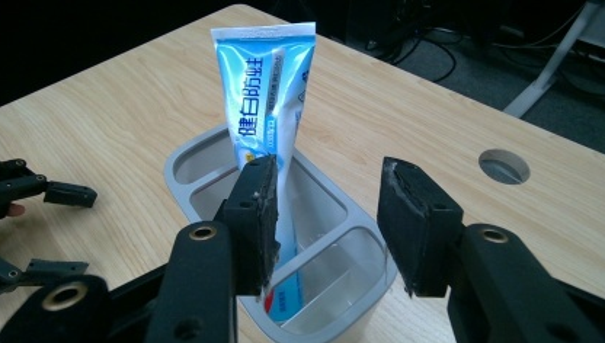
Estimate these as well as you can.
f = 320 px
Pixel column 489, row 71 is how far from the camera?
A) 92.8cm B) 150.7cm
Answer: B
the depth at pixel column 451, row 265?
A) 15.2cm B) 7.3cm
Answer: B
Estimate the camera's range to pixel column 201, row 162.
A) 21.5cm B) 31.4cm C) 14.7cm D) 10.1cm
Answer: A
What depth does the camera see pixel column 487, row 38 at?
A) 131.3cm B) 78.6cm
Answer: A
Okay, pixel column 464, row 109 versus pixel column 537, row 102: which one's closer to the camera?
A) pixel column 537, row 102 B) pixel column 464, row 109
Answer: B
distance from camera to pixel column 192, row 253?
A) 17.1cm B) 28.1cm C) 6.4cm D) 10.4cm
Answer: C
how far is it pixel column 487, row 38 to pixel column 192, row 253
A) 74.2cm B) 159.1cm C) 34.6cm D) 16.1cm
Answer: B
